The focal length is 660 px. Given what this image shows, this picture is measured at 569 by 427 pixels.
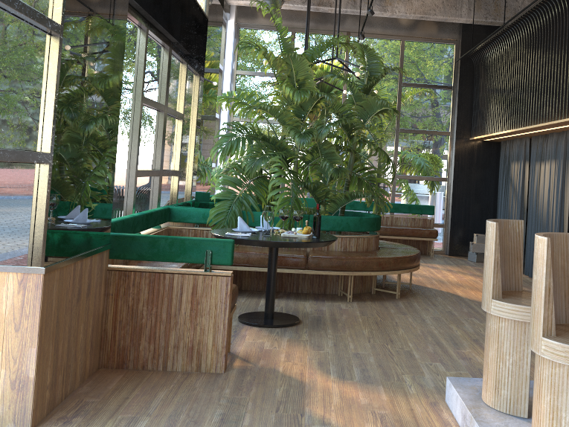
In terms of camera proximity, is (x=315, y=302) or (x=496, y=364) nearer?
(x=496, y=364)

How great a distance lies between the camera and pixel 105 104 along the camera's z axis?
4065 millimetres

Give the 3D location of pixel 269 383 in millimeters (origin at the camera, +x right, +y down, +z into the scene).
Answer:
(-81, 1041, 4236)

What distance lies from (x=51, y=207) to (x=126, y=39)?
2872mm

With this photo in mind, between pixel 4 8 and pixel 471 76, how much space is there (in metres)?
9.12

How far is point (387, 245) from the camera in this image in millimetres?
7980

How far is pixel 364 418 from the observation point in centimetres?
370

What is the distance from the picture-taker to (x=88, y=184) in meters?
3.91

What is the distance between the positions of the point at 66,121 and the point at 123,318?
4.81 feet

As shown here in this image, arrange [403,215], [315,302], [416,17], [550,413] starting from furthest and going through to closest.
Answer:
[403,215], [416,17], [315,302], [550,413]

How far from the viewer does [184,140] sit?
24.0 feet

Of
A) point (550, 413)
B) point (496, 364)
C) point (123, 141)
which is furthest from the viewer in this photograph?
point (123, 141)

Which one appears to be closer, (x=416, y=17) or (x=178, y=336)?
(x=178, y=336)

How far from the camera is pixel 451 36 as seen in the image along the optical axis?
11.2 metres

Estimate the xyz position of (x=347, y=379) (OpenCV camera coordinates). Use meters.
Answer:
(0.42, 1.06, 4.37)

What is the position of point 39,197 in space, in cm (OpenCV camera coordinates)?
(-118, -9, 337)

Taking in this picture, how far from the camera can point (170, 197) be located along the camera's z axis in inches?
290

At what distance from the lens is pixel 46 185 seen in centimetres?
336

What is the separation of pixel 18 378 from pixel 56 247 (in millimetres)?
634

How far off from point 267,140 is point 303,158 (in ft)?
1.59

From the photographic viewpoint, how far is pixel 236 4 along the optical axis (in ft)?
35.2

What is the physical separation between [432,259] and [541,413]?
8.02 m
